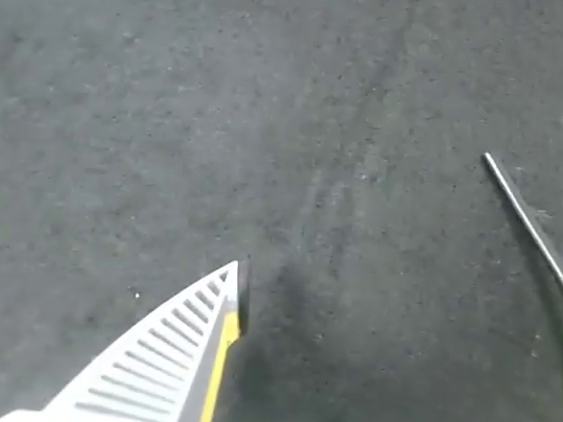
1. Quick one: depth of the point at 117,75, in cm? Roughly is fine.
About 16 centimetres.
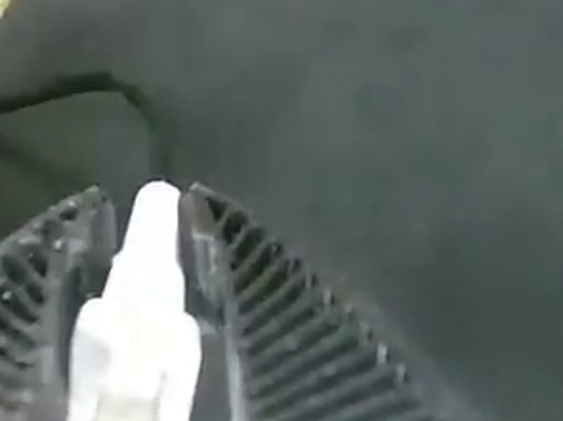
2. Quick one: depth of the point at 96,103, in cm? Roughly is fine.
About 25 centimetres.
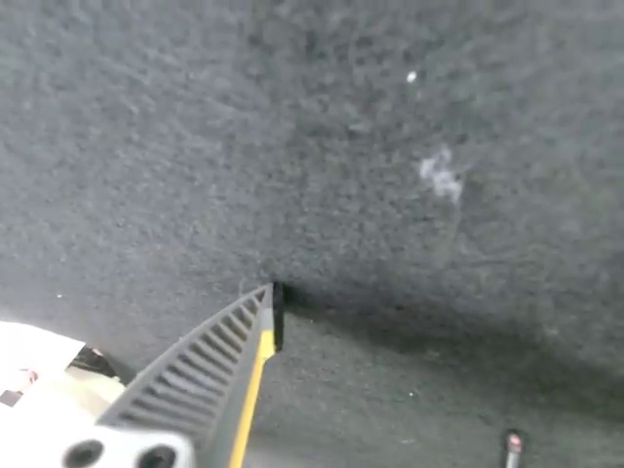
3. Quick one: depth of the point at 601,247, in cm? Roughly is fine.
About 8 centimetres.
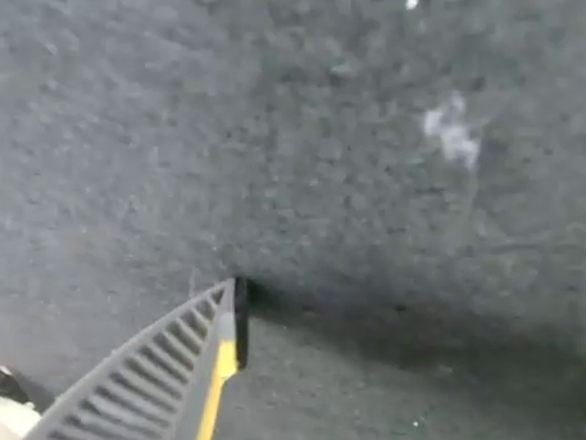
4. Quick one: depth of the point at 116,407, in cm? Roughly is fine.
About 9 centimetres.
